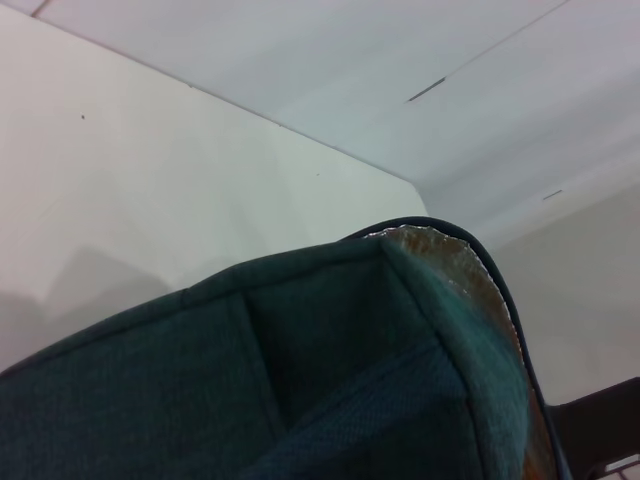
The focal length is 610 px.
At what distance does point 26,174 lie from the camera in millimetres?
325

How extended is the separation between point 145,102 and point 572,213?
4.489 ft

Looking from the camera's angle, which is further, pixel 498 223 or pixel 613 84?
pixel 498 223

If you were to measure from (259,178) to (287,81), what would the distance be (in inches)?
3.55

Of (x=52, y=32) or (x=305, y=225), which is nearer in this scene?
(x=52, y=32)

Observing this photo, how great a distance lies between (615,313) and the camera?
5.035 feet

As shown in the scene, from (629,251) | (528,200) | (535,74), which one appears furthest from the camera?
(629,251)

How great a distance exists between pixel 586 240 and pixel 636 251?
115 mm

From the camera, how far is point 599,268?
1551mm

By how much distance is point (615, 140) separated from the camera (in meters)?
1.062

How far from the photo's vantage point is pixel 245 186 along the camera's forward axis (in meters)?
0.508

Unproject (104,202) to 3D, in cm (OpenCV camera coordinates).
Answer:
(-12.4, -2.4, 36.4)

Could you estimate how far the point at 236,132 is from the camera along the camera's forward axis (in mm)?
533

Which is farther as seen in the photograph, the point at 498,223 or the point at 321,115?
the point at 498,223

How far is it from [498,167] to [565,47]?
33.3 centimetres

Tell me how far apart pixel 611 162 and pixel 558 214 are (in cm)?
32.7

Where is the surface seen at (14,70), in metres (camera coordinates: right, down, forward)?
(-0.171, -0.099, 0.351)

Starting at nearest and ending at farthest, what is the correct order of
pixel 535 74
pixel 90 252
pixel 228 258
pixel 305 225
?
pixel 90 252 → pixel 228 258 → pixel 305 225 → pixel 535 74

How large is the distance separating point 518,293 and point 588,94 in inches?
35.85

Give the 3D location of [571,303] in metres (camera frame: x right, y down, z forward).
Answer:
(0.664, 0.156, 1.583)

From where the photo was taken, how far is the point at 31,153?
0.335 m

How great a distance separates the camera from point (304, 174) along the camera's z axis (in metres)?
0.612

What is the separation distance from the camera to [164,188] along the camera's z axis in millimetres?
418
